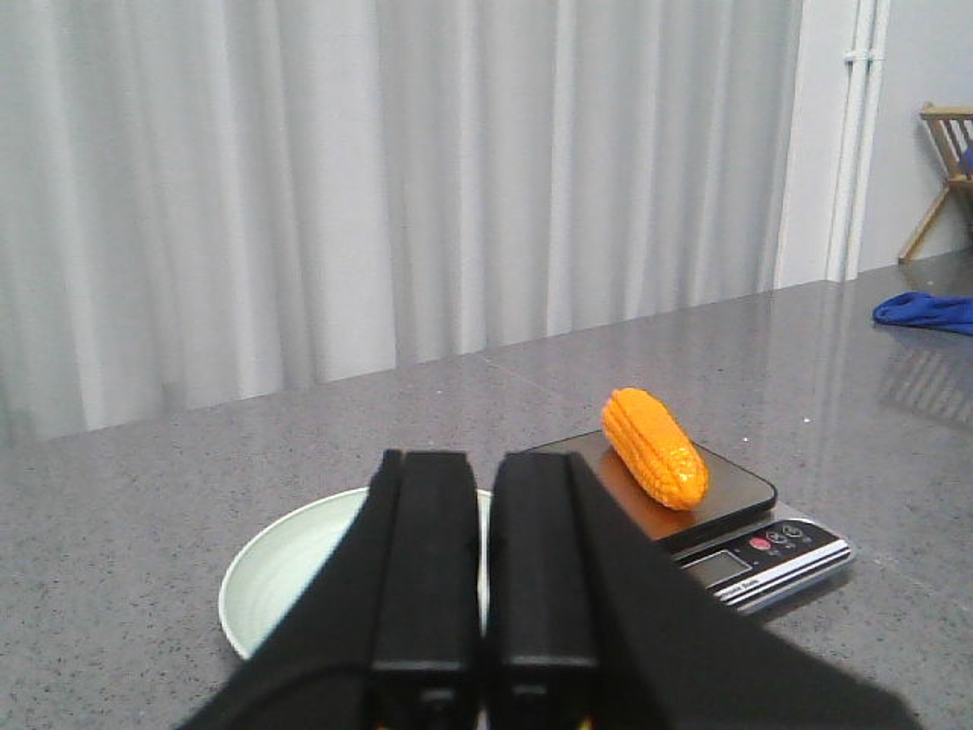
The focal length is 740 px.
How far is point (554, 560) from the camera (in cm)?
9.1
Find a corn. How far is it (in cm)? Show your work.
Location: (643, 432)
Edges: (627, 468), (682, 429)
Size in the image = sqrt((682 - 627)^2 + (468 - 429)^2) = 67 px
True size ≈ 4.5 cm
Depth = focal length * true size / size in the image = 740 * 4.5 / 67 = 49.7 cm
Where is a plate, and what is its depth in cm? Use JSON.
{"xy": [275, 566], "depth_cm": 46.8}
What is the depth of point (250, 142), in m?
0.730
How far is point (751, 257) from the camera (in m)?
1.177
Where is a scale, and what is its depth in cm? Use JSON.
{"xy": [748, 546], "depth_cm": 46.2}
